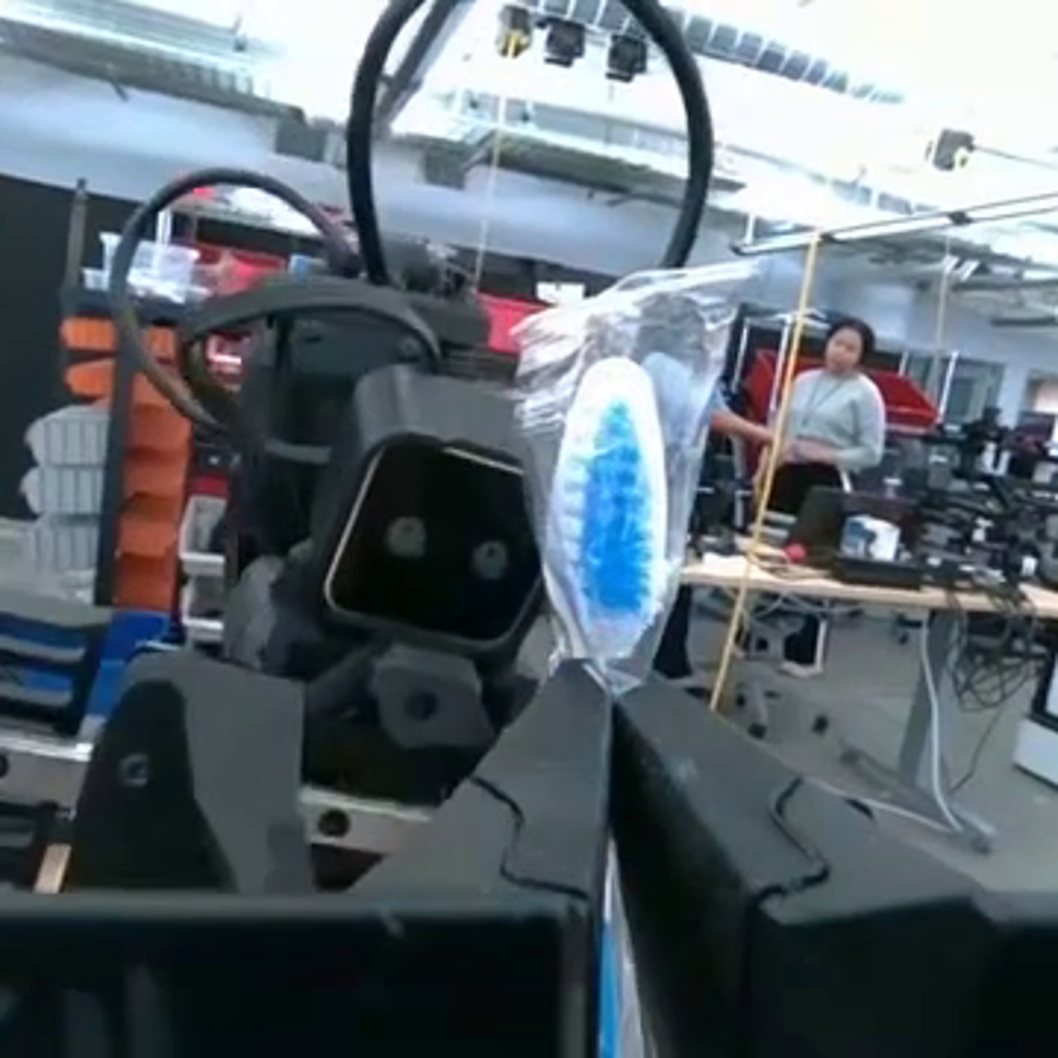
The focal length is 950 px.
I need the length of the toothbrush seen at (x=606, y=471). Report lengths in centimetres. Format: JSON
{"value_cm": 3.4}

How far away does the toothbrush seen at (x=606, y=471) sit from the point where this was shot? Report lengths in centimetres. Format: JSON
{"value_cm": 10.4}

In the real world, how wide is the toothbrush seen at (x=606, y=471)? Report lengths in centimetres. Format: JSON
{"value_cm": 1.2}

